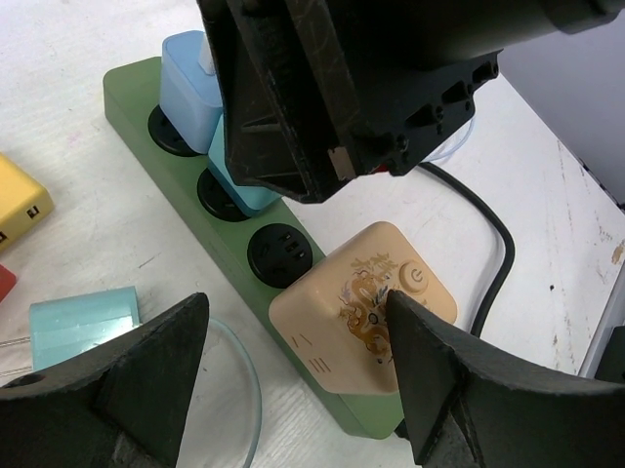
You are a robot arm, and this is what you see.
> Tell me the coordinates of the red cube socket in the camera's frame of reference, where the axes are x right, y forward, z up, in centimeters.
[-14.4, 17.4, -1.9]
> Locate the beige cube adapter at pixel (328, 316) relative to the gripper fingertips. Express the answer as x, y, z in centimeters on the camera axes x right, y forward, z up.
[1.2, -1.2, -0.4]
